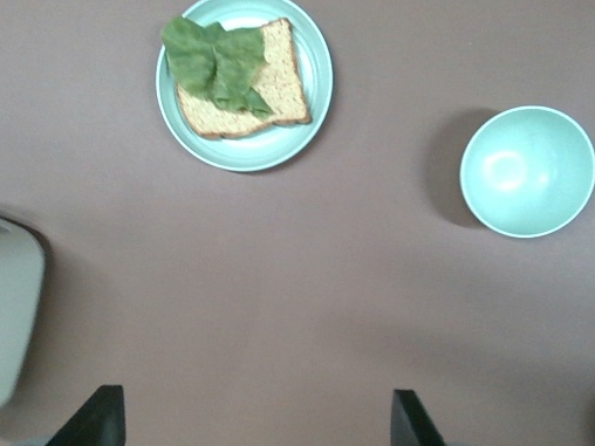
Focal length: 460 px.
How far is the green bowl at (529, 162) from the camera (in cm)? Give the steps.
Physical size: about 13.5 cm
Edges: (482, 126), (573, 217)
Size in pixels = sqrt((573 - 482)^2 + (217 - 126)^2) = 129 px
Depth = focal length * physical size / size in pixels = 460 * 13.5 / 129 = 48.1 cm
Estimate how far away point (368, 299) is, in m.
0.55
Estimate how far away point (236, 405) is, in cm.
57.3
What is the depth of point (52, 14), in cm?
53.8
